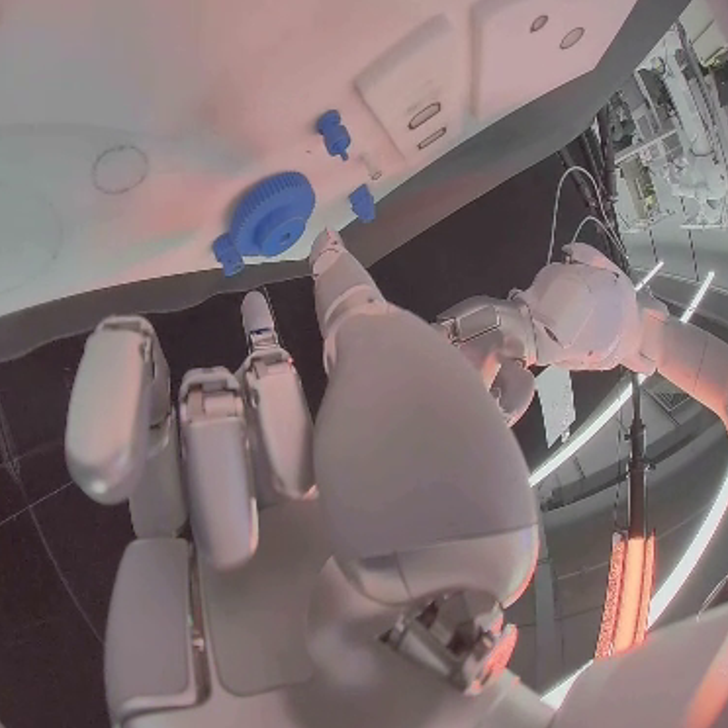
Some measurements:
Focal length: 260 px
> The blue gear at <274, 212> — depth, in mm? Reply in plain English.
The blue gear at <274, 212> is at a depth of 155 mm.
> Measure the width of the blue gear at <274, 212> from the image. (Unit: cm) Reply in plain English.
Measured across, the blue gear at <274, 212> comes to 5.9 cm.
